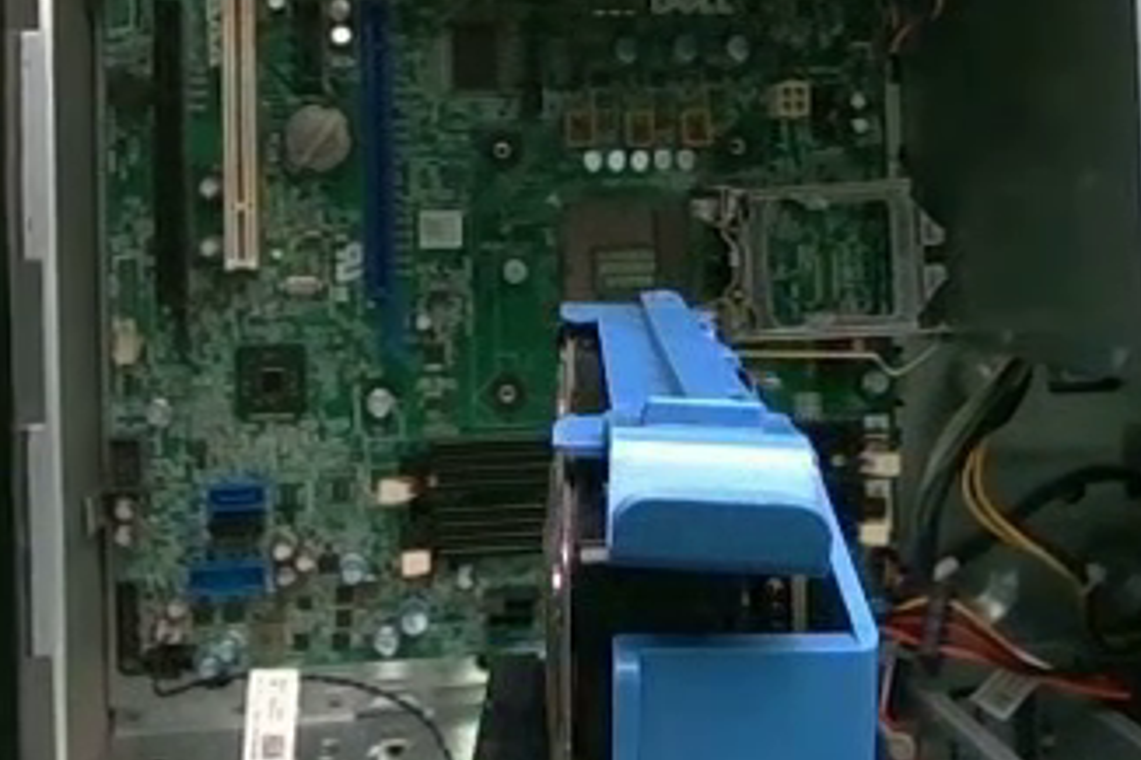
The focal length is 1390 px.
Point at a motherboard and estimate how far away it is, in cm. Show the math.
Pixel: (400, 127)
Endpoints: (108, 273), (927, 267)
Apparent size = √((927 − 108)² + (273 − 267)²) = 819 px
True size ≈ 24.8 cm
Depth = focal length × true size ÷ apparent size = 1390 × 24.8 ÷ 819 = 42.1 cm
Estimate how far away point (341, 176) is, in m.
0.426
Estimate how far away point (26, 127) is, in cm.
26.6
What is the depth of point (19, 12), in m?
0.267
